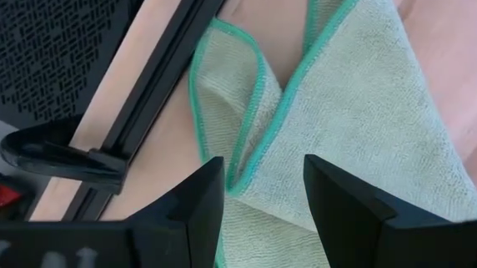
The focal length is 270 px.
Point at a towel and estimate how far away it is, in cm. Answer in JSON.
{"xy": [353, 114], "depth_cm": 16.1}
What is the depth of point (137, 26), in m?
0.170
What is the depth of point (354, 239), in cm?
6.8
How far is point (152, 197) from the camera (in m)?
0.198
